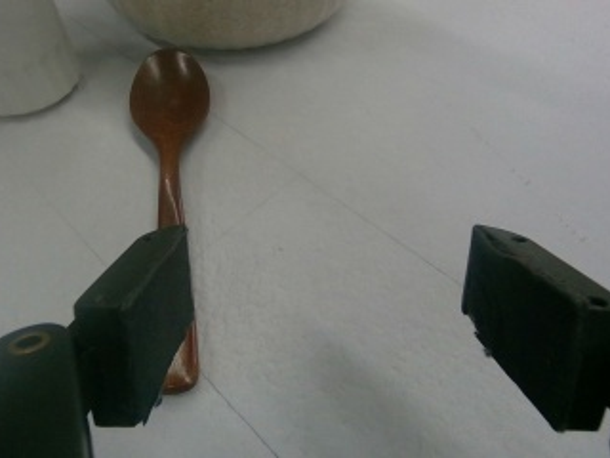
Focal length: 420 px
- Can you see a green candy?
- No
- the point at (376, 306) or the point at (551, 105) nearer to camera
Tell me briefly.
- Going with the point at (376, 306).
